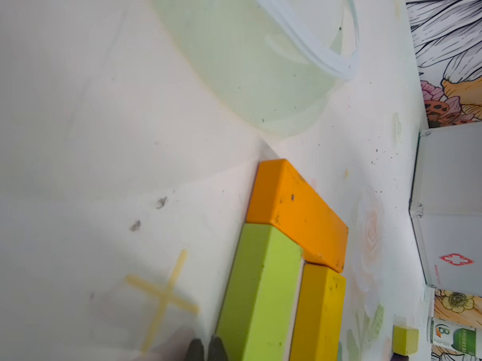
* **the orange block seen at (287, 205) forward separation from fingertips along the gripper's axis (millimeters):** 40
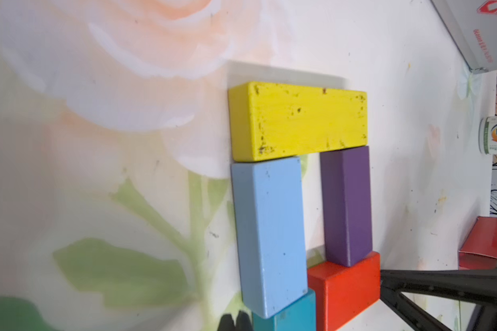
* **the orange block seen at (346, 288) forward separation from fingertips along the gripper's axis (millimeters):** 46
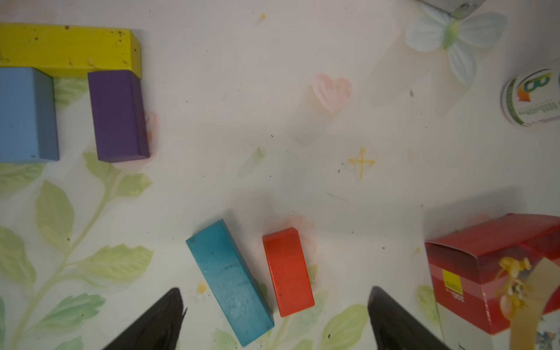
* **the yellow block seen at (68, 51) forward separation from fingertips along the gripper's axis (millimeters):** 100
